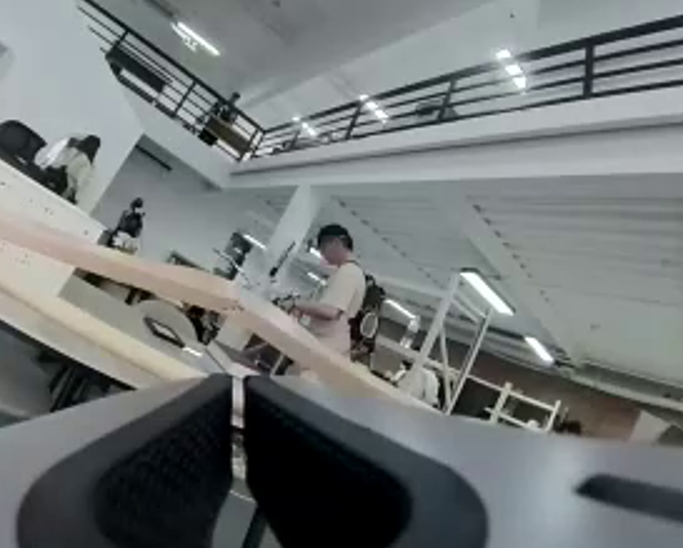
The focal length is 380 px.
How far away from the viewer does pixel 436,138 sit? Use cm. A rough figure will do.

I'd estimate 304 cm.

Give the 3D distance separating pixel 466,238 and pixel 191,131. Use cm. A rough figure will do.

roughly 434 cm

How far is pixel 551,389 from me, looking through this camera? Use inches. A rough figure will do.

Estimated at 251 in.

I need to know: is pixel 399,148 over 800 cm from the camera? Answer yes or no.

no

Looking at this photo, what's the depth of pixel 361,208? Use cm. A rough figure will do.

493 cm from the camera.

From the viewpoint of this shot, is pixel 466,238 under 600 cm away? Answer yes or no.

yes

